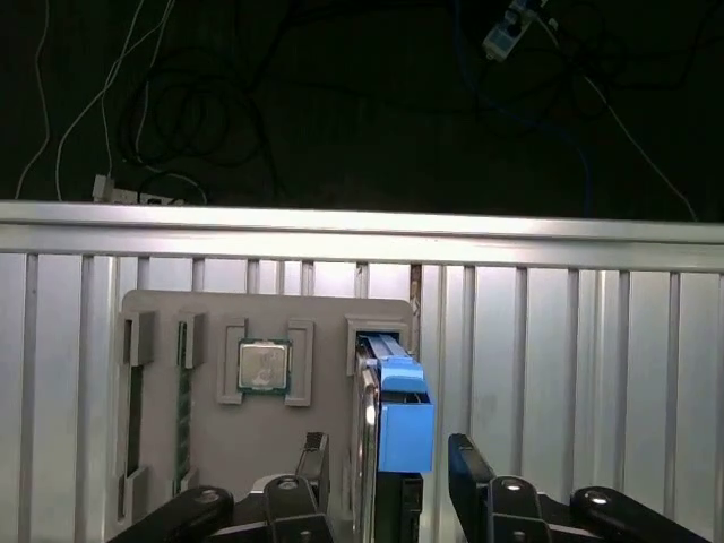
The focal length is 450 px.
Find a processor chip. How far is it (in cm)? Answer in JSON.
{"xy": [263, 367], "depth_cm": 30.6}
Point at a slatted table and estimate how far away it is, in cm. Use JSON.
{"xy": [566, 341], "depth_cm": 33.5}
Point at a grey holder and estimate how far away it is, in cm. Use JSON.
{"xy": [322, 318], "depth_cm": 31.9}
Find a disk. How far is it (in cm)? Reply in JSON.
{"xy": [395, 422], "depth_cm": 17.0}
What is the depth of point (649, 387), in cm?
33.7
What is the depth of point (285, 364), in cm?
30.7
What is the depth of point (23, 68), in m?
1.149
